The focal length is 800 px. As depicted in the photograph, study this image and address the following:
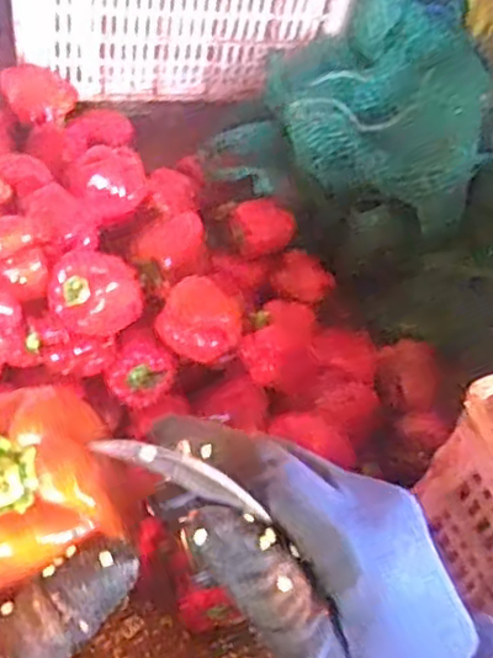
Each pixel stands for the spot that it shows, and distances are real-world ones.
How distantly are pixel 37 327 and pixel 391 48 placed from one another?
72.9cm

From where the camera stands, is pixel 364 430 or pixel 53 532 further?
pixel 364 430

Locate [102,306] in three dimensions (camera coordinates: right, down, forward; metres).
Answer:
(-0.146, -0.022, 0.795)

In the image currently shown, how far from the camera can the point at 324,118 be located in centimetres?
117.1

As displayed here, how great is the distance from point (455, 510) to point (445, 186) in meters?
0.520

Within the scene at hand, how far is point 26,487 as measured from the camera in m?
0.264

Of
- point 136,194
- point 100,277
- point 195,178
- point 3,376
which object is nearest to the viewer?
point 100,277

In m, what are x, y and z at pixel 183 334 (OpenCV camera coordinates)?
(-0.072, 0.008, 0.882)

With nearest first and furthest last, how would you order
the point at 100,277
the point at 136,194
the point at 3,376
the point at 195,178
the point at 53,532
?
the point at 53,532 → the point at 100,277 → the point at 3,376 → the point at 136,194 → the point at 195,178

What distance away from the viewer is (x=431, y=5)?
4.218 feet

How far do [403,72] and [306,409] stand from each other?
570 millimetres

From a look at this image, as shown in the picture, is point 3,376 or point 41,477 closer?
point 41,477

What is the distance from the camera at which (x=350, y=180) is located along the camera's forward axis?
1.177 metres

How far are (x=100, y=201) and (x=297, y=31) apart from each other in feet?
1.732

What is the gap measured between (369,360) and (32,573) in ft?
2.727

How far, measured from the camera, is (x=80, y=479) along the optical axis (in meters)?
0.268

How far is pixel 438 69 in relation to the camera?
1.228 metres

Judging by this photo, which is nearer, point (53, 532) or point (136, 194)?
point (53, 532)

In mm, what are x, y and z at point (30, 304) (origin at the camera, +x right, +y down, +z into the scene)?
(-235, -25, 846)

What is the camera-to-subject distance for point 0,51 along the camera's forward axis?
1257 mm

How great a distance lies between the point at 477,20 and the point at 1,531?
1238 millimetres

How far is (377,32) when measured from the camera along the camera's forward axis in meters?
1.283

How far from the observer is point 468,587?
776mm
